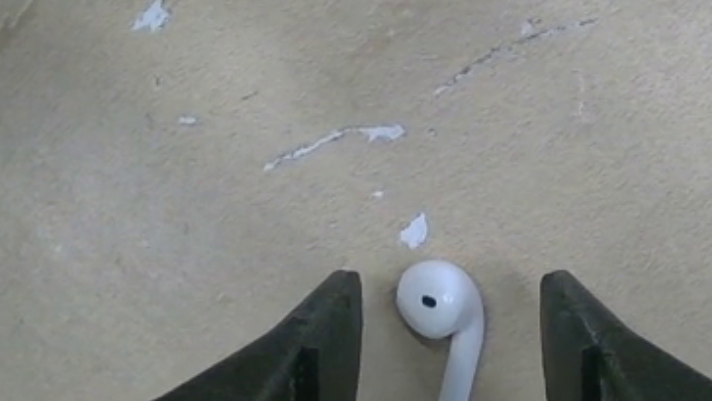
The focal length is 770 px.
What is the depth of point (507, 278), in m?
0.164
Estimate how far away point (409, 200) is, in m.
0.163
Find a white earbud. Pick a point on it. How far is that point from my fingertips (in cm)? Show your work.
Where the fingertips would meet: pixel (450, 287), depth ≈ 15.0 cm
White earbud: pixel (437, 294), depth ≈ 15.4 cm
Ahead = object depth - fingertip depth = 15.4 - 15.0 = 0.4 cm
Right of the fingertips ≈ -0.3 cm
Down from the fingertips ≈ 0.2 cm
Straight-line distance = √(ahead² + right² + down²) = √(0.4² + (-0.3)² + 0.2²) = 0.5 cm
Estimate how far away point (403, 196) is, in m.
0.163
